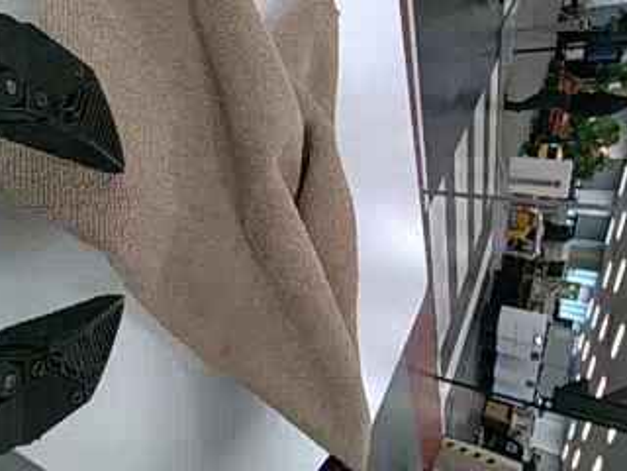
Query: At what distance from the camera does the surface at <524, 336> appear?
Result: about 794 cm
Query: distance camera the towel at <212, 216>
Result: about 30 cm
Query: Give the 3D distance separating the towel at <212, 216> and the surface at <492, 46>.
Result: about 626 cm
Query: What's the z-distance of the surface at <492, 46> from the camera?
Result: about 559 cm
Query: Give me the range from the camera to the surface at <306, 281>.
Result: about 33 cm
